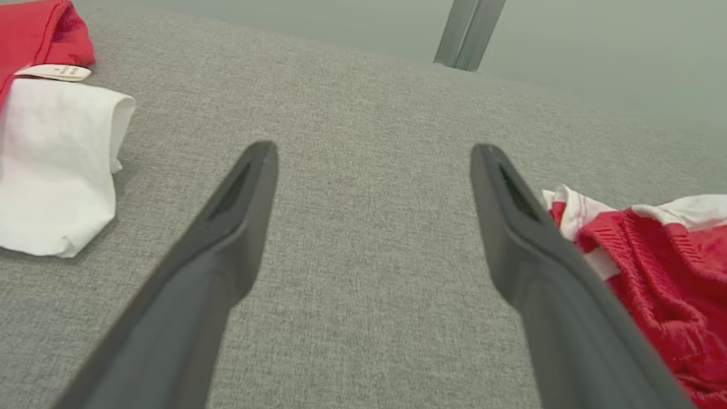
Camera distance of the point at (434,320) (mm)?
226 mm

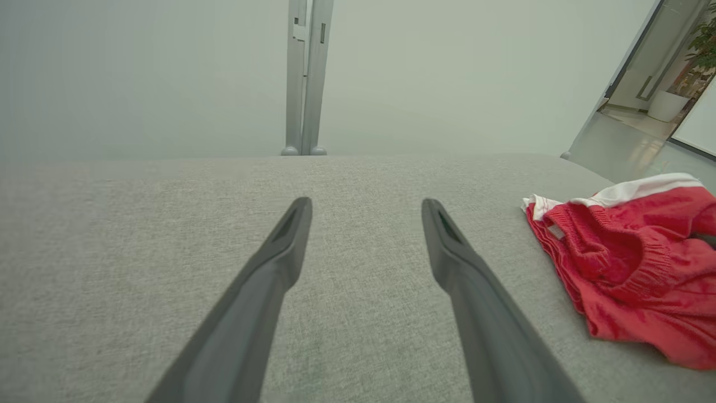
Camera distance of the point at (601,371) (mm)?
166 mm

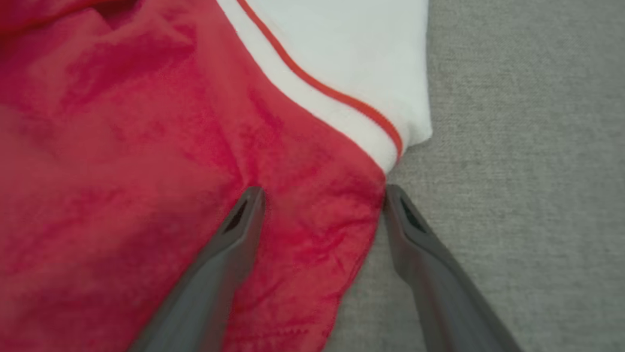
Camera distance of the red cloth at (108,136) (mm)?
101 mm

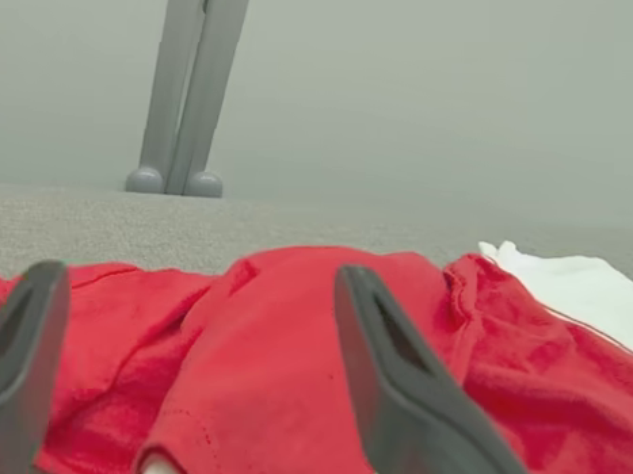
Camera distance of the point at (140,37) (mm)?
612 mm

